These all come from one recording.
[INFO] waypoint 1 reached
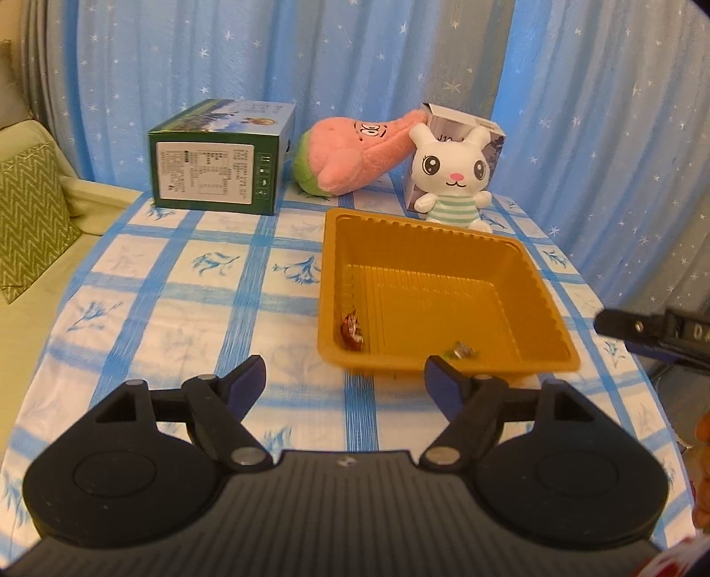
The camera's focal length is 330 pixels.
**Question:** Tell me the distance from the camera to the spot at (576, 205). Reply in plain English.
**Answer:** The depth of the spot at (576, 205) is 697 millimetres.

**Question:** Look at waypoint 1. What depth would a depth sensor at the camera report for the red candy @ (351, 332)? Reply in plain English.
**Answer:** The camera sees the red candy @ (351, 332) at a depth of 311 millimetres.

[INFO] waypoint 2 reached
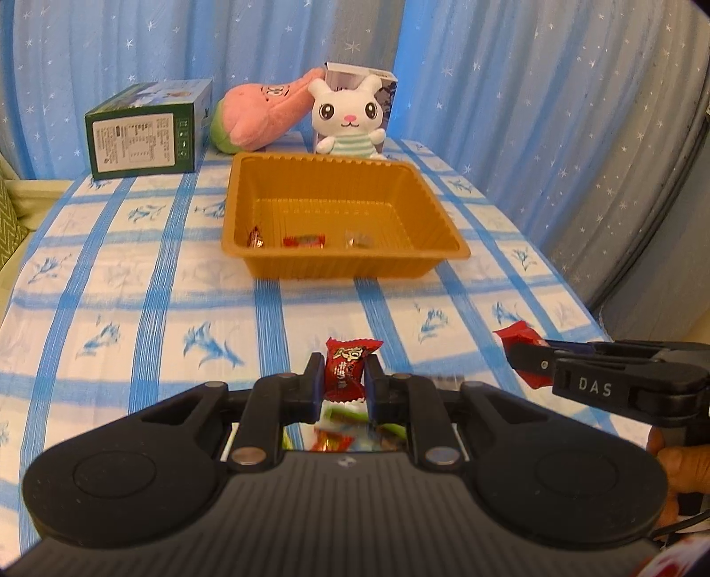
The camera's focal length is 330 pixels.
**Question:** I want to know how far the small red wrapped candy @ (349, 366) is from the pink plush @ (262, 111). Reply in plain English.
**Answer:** The straight-line distance between the small red wrapped candy @ (349, 366) and the pink plush @ (262, 111) is 532 millimetres.

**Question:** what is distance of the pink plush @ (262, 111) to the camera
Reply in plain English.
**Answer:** From the look of it, the pink plush @ (262, 111) is 526 millimetres from the camera.

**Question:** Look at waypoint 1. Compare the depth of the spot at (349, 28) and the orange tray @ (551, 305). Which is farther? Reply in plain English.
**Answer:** Ranking the spot at (349, 28) and the orange tray @ (551, 305) by depth, the farther comes out as the spot at (349, 28).

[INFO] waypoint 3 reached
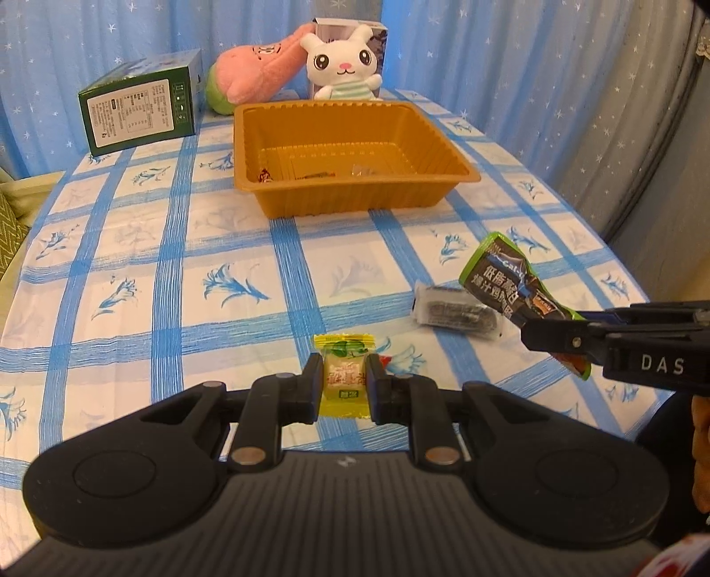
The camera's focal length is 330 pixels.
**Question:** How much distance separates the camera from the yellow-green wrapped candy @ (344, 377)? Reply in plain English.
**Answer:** The distance from the camera to the yellow-green wrapped candy @ (344, 377) is 144 millimetres.

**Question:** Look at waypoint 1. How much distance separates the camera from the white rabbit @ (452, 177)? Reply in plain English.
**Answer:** The camera is separated from the white rabbit @ (452, 177) by 449 millimetres.

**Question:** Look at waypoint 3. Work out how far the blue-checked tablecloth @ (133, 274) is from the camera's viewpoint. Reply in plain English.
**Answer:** The blue-checked tablecloth @ (133, 274) sits 282 millimetres from the camera.

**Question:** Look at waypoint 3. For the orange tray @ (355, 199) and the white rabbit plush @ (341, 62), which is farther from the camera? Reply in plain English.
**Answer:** Of the orange tray @ (355, 199) and the white rabbit plush @ (341, 62), the more remote from the camera is the white rabbit plush.

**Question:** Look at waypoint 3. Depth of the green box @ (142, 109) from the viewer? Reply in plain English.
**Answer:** The green box @ (142, 109) appears at a camera distance of 412 millimetres.

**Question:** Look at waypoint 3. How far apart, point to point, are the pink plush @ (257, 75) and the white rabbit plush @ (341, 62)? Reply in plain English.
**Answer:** The Euclidean distance from the pink plush @ (257, 75) to the white rabbit plush @ (341, 62) measures 151 millimetres.

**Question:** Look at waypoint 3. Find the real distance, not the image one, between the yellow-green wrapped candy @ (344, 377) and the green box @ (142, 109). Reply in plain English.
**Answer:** The Euclidean distance from the yellow-green wrapped candy @ (344, 377) to the green box @ (142, 109) measures 537 millimetres.

